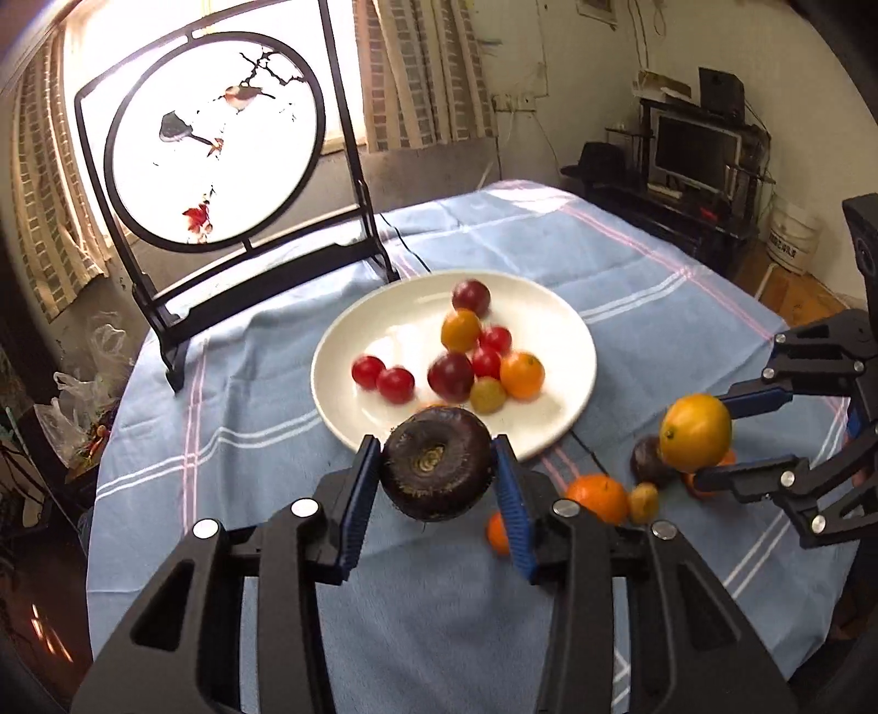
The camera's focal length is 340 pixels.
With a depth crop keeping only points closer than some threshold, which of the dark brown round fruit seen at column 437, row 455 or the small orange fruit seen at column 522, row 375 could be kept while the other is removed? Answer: the dark brown round fruit
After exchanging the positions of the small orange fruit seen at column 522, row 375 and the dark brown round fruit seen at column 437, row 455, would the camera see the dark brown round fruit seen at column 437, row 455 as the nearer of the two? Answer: no
